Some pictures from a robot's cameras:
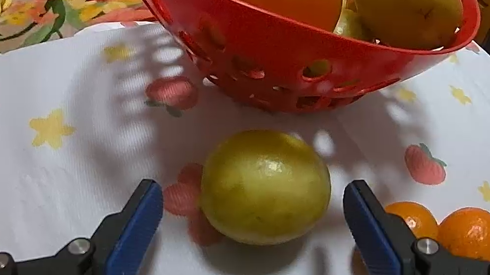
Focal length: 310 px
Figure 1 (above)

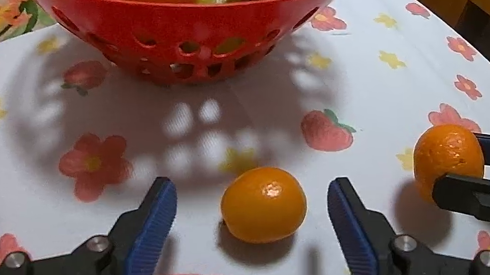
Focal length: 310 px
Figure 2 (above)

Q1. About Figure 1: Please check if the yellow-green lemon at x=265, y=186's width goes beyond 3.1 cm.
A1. yes

